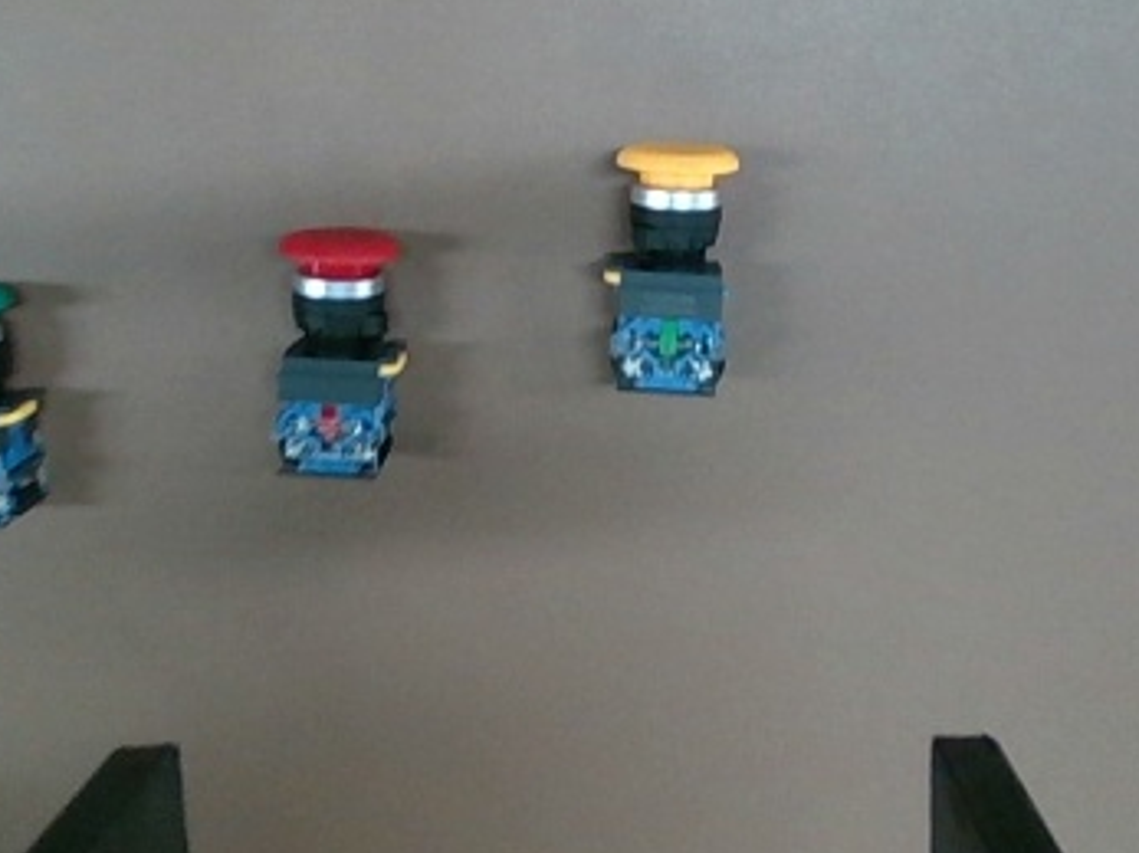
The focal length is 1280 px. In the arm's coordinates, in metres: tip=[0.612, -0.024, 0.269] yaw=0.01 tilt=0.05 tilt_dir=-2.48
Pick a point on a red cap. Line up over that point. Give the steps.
Red cap: pixel (329, 254)
Where the gripper would land: (632, 372)
Offset right in the picture: about -0.095 m
Offset up in the picture: about 0.039 m
Picture right, in the arm's axes = (cos(yaw), sin(yaw)) = (cos(0.01), sin(0.01)) = (1.000, 0.010)
Picture up, in the arm's axes = (-sin(yaw), cos(yaw)) = (-0.010, 1.000)
Move = offset right * picture right + offset up * picture up = -0.095 * (1.000, 0.010) + 0.039 * (-0.010, 1.000) = (-0.095, 0.038) m
Goal = tip + move = (0.612, -0.024) + (-0.095, 0.038) = (0.517, 0.014) m
Length of the move = sqrt((-0.095)^2 + 0.038^2) = 0.102 m
Lined up before the move (within 0.02 m)? 0.102 >= 0.02, so no
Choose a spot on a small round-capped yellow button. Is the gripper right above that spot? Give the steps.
Small round-capped yellow button: pixel (674, 165)
Where the gripper would land: (632, 372)
Offset right in the picture: about 0.015 m
Offset up in the picture: about 0.066 m
Picture right, in the arm's axes = (cos(yaw), sin(yaw)) = (cos(0.01), sin(0.01)) = (1.000, 0.010)
Picture up, in the arm's axes = (-sin(yaw), cos(yaw)) = (-0.010, 1.000)
Move = offset right * picture right + offset up * picture up = 0.015 * (1.000, 0.010) + 0.066 * (-0.010, 1.000) = (0.014, 0.066) m
Goal = tip + move = (0.612, -0.024) + (0.014, 0.066) = (0.626, 0.042) m
Length of the move = sqrt(0.014^2 + 0.066^2) = 0.067 m
Lined up (within 0.02 m)? 0.067 >= 0.02, so no
